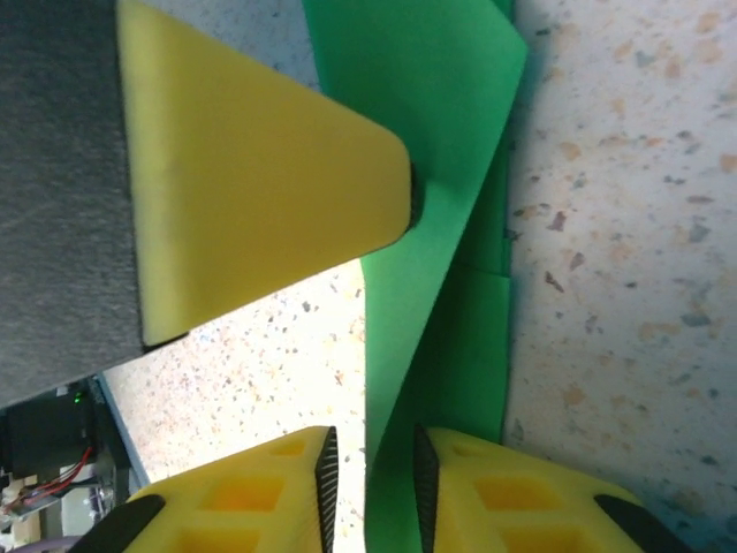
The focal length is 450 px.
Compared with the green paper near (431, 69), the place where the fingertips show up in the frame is lower.
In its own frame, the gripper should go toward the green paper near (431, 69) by 1 cm to the right and 7 cm up.
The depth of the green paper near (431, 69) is 9 cm.
